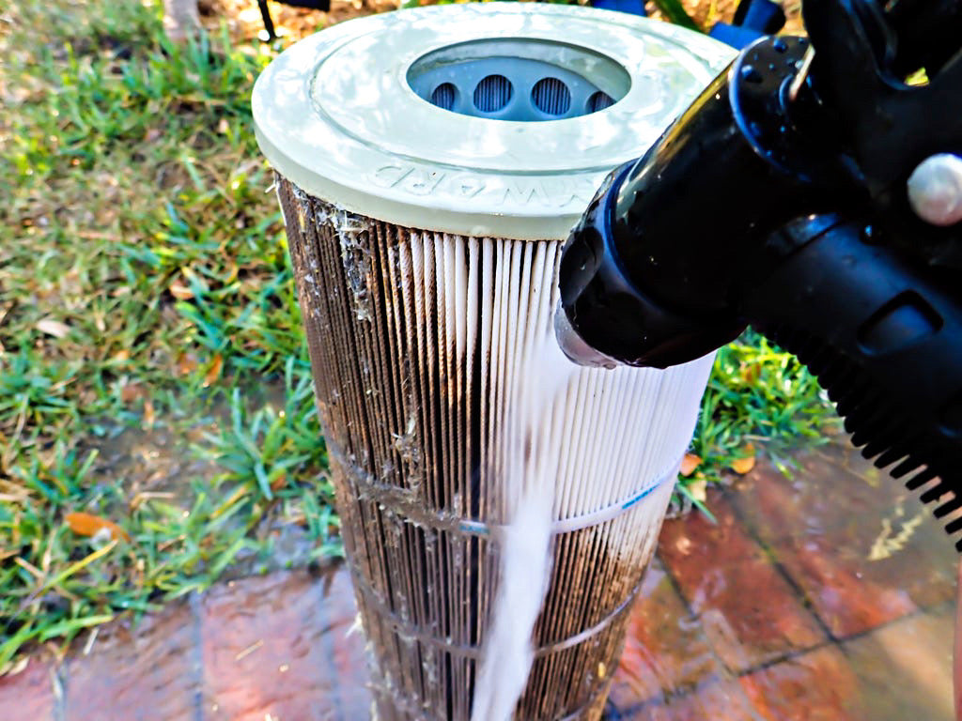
Query: Which is at a greater distance from the camera, pixel <789, 498> or pixel <570, 497>?
1: pixel <570, 497>
2: pixel <789, 498>
Result: 2
Query: What's the 3D distance pixel <570, 497> to the fallen leaf at <93, 525>?
1: 10 inches
2: 53 inches
3: 17 inches
4: 30 inches
Result: 3
Query: How far back from the lens is the fallen leaf at <93, 525>?
1: 15 inches
2: 63 inches
3: 31 inches
Result: 3
